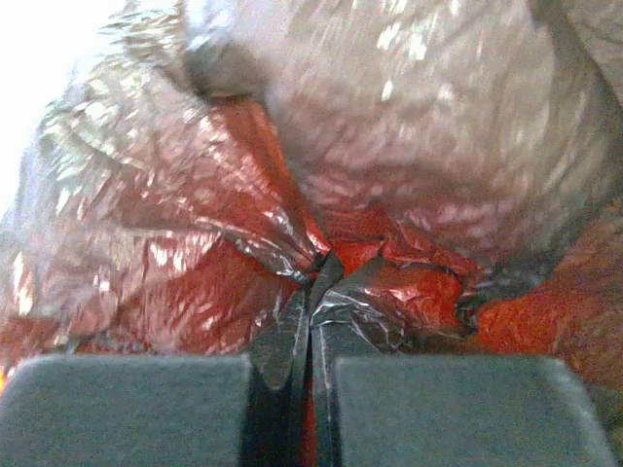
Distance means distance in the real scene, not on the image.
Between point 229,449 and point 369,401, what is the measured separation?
12 millimetres

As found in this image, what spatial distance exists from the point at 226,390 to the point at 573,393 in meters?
0.028

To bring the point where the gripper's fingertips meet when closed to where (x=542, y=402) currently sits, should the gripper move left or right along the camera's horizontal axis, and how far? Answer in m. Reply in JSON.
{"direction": "right", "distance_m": 0.017}

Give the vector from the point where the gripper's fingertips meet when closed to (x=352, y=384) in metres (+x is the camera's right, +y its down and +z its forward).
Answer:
(0.003, -0.007, -0.113)

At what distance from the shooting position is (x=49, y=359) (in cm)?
3.4

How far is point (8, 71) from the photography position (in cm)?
54.4

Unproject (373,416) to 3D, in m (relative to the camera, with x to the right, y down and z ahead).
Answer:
(0.005, 0.014, 0.032)

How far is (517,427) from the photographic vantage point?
0.030m

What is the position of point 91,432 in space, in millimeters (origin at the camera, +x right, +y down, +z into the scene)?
(-16, 15, 31)

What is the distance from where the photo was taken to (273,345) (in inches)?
3.56

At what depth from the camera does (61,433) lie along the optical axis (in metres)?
0.031

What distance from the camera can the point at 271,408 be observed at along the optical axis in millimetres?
47

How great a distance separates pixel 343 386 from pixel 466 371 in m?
0.011

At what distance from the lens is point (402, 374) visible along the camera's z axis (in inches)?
1.31

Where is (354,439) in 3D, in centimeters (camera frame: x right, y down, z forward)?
(0.3, 1.6, 3.2)

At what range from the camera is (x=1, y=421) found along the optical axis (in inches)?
1.25

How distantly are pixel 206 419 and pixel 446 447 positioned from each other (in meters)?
0.018

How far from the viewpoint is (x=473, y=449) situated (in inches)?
1.16

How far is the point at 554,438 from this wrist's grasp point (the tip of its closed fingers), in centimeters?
12.1

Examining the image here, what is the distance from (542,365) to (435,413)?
0.034ft
